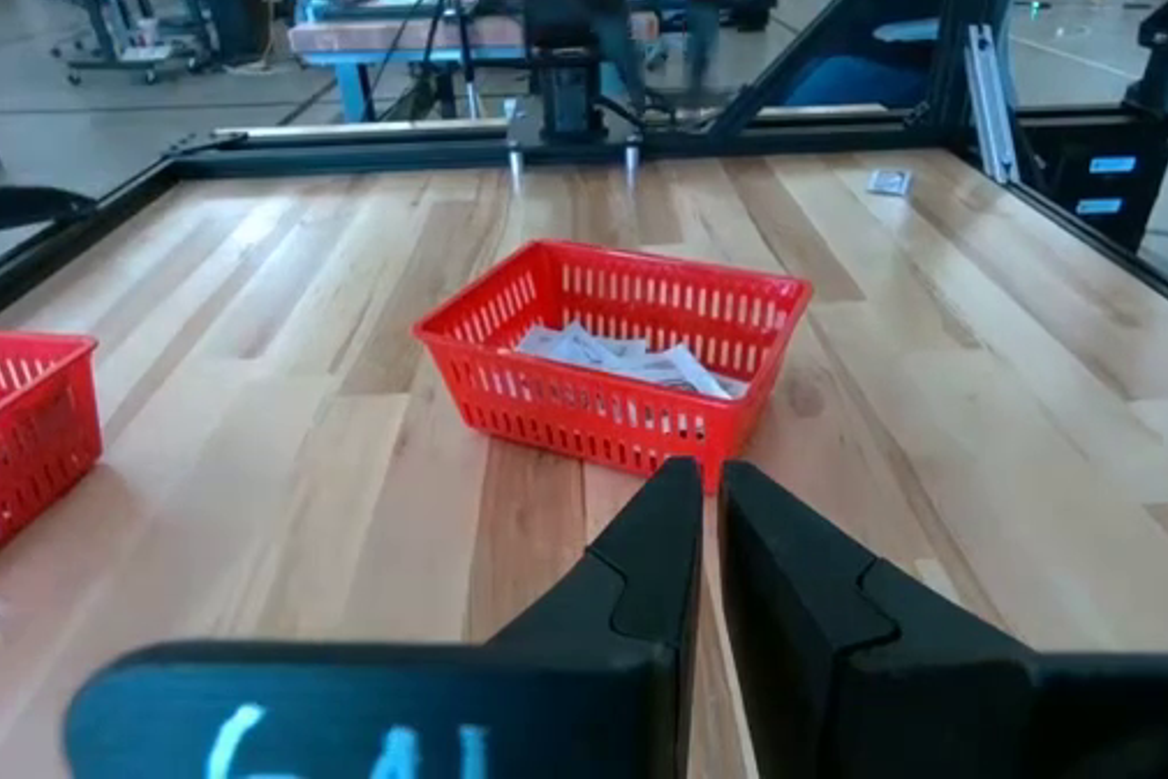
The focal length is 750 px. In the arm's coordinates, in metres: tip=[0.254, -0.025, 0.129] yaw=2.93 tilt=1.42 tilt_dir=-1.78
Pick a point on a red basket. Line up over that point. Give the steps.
Red basket: at (595, 417)
Spot straight below the gripper: below the image
Error right in the image ≈ -0.037 m
Error up in the image ≈ 0.172 m
Image right, in the arm's axes = (cos(yaw), sin(yaw)) = (cos(2.93), sin(2.93)) = (-0.978, 0.210)
Image up, in the arm's axes = (-sin(yaw), cos(yaw)) = (-0.210, -0.978)
Move = error right × image right + error up × image up = -0.037 × (-0.978, 0.210) + 0.172 × (-0.210, -0.978) = (0.000, -0.176) m
Goal = tip + move = (0.254, -0.025) + (0.000, -0.176) = (0.254, -0.201) m
Length of the move = √(0.000² + (-0.176)²) = 0.176 m
Already lined up (within 0.02 m)? 0.176 ≥ 0.02, so no
